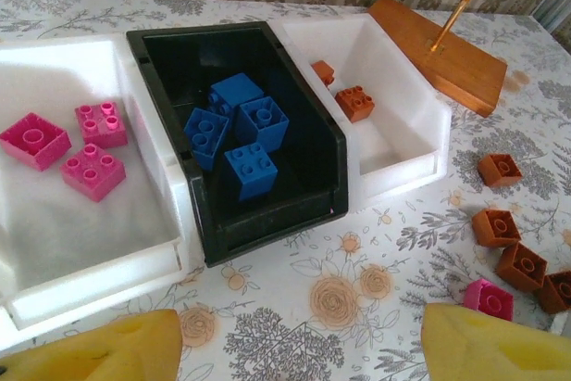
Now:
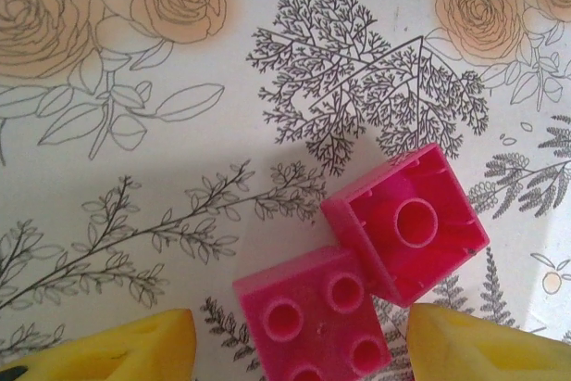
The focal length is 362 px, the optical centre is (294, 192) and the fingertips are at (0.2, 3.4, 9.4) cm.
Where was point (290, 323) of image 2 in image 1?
out of view
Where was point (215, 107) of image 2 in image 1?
[209, 375]
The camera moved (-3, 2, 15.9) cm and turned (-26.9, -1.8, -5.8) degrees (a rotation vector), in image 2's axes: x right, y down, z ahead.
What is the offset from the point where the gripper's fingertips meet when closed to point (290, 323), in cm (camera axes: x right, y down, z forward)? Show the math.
Match in image 1: out of view, so can't triangulate
Depth by eye ≈ 8.3 cm
Right of the camera = (x − centre x) × depth ÷ focal length = (290 − 294) × 8.3 ÷ 362 = -0.1 cm
Down from the camera = (y − centre y) × depth ÷ focal length = (323 − 192) × 8.3 ÷ 362 = 3.0 cm
From the fingertips = (right, down, depth) − fingertips = (-0.1, 3.0, 8.3) − (0.2, 3.4, 9.4) = (-0.3, -0.4, -1.1) cm
Between the fingers? yes
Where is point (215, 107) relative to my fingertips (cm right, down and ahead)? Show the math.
Match in image 1: (209, 375)
Lens distortion: small
With the camera's turn undone = (209, 375) rotated by (26.9, 1.8, 5.8) degrees = (221, 184)
Shift in y = 184 − 107 = 77 px
Pixels from centre = 184 − 192 = -8 px
Depth = (focal length × move down − pixels from centre × move ahead) ÷ shift = (362 × 2 − (-8) × 15.9) ÷ 77 = (724 − (-127.2)) ÷ 77 = 851.2 ÷ 77 = 11.1 cm
Right of the camera = (x − centre x) × depth ÷ focal length = (215 − 294) × 11.1 ÷ 362 = -2.4 cm
Down from the camera = (y − centre y) × depth ÷ focal length = (107 − 192) × 11.1 ÷ 362 = -2.6 cm
From the fingertips = (right, down, depth) − fingertips = (-2.4, -2.6, 11.1) − (0.2, 3.4, 9.4) = (-2.6, -6.0, 1.7) cm
Between the fingers? no
